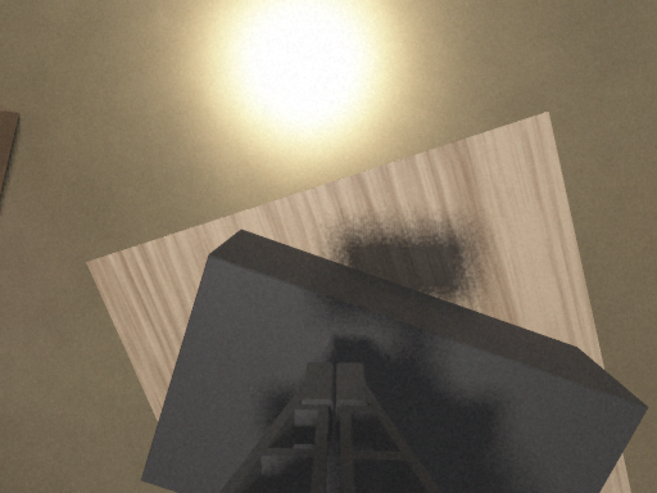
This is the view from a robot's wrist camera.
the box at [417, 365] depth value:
20.6 centimetres.
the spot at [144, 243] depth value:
26.6 centimetres.
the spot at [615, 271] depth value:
26.1 centimetres.
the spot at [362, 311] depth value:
20.1 centimetres.
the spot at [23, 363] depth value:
28.7 centimetres.
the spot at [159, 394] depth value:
28.8 centimetres.
